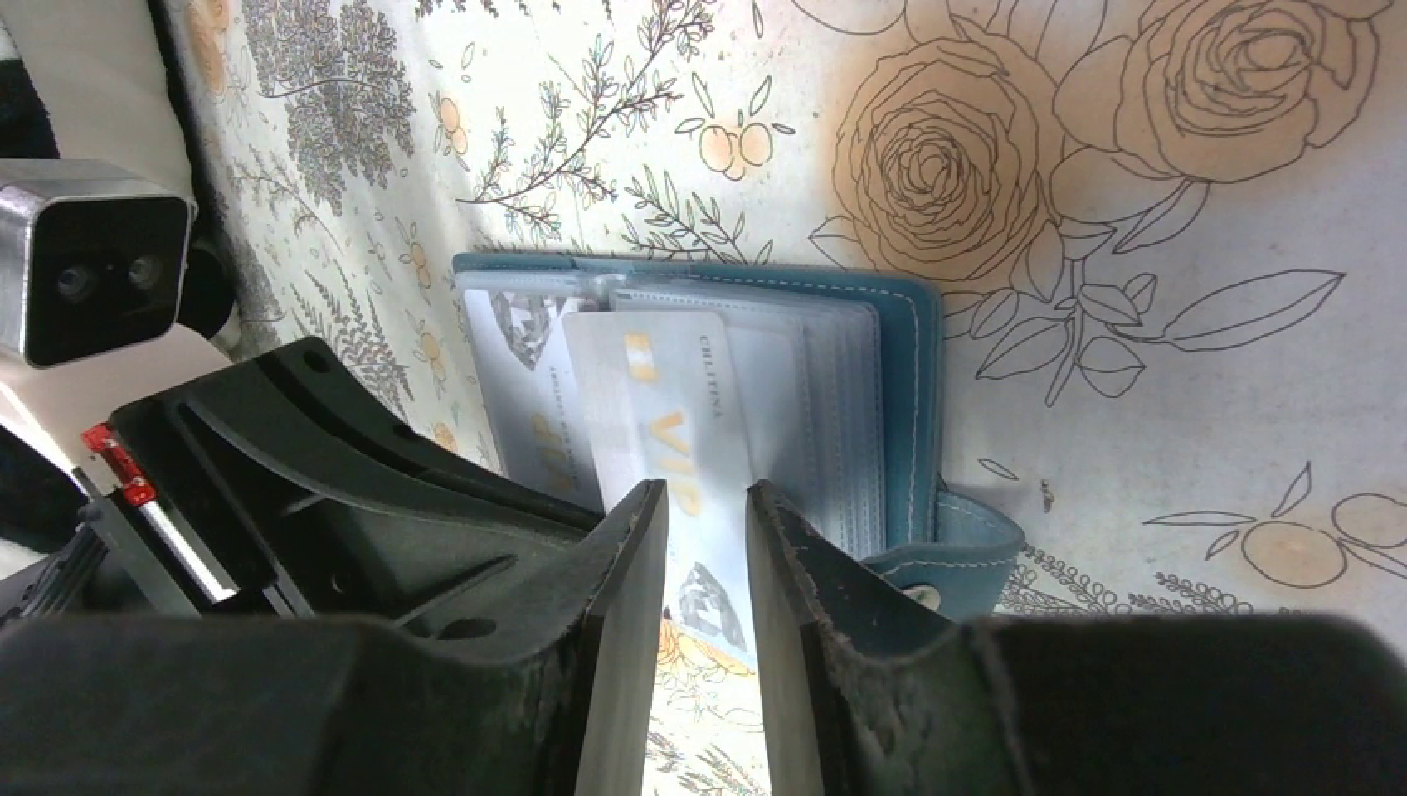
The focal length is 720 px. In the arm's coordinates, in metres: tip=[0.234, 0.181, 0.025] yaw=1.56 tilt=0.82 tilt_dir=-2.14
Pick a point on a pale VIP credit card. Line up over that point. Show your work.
Pale VIP credit card: at (652, 360)
Where the gripper would land: (736, 475)
Error right in the image ≈ -0.024 m
Error up in the image ≈ 0.021 m
Image right, in the arm's axes = (cos(yaw), sin(yaw)) = (cos(1.56), sin(1.56)) = (0.011, 1.000)
Image up, in the arm's axes = (-sin(yaw), cos(yaw)) = (-1.000, 0.011)
Move = error right × image right + error up × image up = -0.024 × (0.011, 1.000) + 0.021 × (-1.000, 0.011) = (-0.021, -0.024) m
New position = tip + move = (0.234, 0.181) + (-0.021, -0.024) = (0.213, 0.157) m
Length of the move = √((-0.021)² + (-0.024)²) = 0.032 m
Lined up before moving (within 0.02 m)? 0.032 ≥ 0.02, so no
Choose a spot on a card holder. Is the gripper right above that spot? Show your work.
Card holder: at (954, 543)
Where the gripper would land: (736, 475)
Error right in the image ≈ 0.045 m
Error up in the image ≈ -0.003 m
Image right, in the arm's axes = (cos(yaw), sin(yaw)) = (cos(1.56), sin(1.56)) = (0.011, 1.000)
Image up, in the arm's axes = (-sin(yaw), cos(yaw)) = (-1.000, 0.011)
Move = error right × image right + error up × image up = 0.045 × (0.011, 1.000) + (-0.003) × (-1.000, 0.011) = (0.003, 0.045) m
New position = tip + move = (0.234, 0.181) + (0.003, 0.045) = (0.237, 0.226) m
Length of the move = √(0.003² + 0.045²) = 0.045 m
Lined up (within 0.02 m)? 0.045 ≥ 0.02, so no
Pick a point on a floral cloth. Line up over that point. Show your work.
Floral cloth: at (1120, 165)
Where the gripper would land: (736, 475)
Error right in the image ≈ 0.057 m
Error up in the image ≈ 0.069 m
Image right, in the arm's axes = (cos(yaw), sin(yaw)) = (cos(1.56), sin(1.56)) = (0.011, 1.000)
Image up, in the arm's axes = (-sin(yaw), cos(yaw)) = (-1.000, 0.011)
Move = error right × image right + error up × image up = 0.057 × (0.011, 1.000) + 0.069 × (-1.000, 0.011) = (-0.068, 0.058) m
New position = tip + move = (0.234, 0.181) + (-0.068, 0.058) = (0.166, 0.239) m
Length of the move = √((-0.068)² + 0.058²) = 0.089 m
Lined up before moving (within 0.02 m)? 0.089 ≥ 0.02, so no
